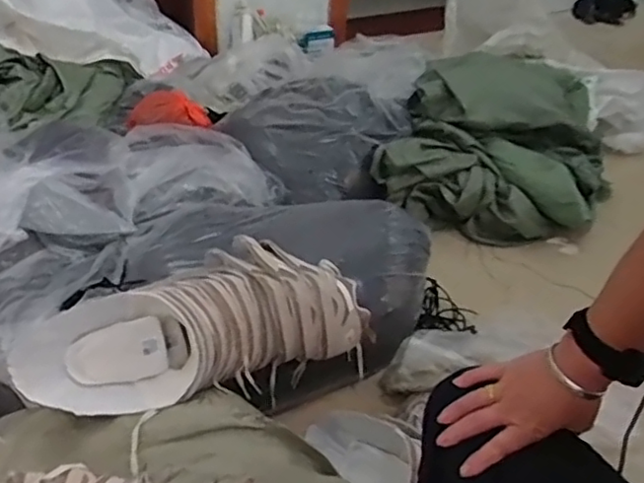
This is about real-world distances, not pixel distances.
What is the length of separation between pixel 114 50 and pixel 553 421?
1.63m

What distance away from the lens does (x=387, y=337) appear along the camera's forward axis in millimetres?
1103

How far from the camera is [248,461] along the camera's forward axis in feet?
2.53

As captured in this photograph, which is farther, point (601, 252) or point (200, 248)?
point (601, 252)

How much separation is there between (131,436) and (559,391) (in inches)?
20.35

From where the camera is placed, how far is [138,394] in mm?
858

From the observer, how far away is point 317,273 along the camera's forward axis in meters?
0.98

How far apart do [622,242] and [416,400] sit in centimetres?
75.9

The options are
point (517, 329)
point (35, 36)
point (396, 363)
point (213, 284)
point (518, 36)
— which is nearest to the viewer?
point (213, 284)

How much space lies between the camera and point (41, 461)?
804 millimetres

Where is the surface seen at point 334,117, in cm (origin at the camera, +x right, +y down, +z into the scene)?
(3.1, -29.9, 151.0)

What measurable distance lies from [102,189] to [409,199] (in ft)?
2.29

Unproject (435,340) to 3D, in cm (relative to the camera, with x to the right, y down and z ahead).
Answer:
(20.2, 17.6, 111.2)

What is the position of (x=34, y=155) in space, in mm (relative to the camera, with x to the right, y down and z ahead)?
(-612, -183, 1326)

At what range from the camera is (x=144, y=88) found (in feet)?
5.72

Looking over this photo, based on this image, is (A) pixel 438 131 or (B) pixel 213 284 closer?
(B) pixel 213 284

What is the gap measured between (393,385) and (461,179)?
1.955 feet

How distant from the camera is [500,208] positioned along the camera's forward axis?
150.5 centimetres

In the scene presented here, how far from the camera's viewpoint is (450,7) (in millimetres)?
2055

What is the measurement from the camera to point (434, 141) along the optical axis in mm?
1557

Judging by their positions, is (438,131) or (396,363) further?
(438,131)

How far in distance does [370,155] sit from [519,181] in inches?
14.88

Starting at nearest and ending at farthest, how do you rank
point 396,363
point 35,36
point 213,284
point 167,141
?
point 213,284, point 396,363, point 167,141, point 35,36
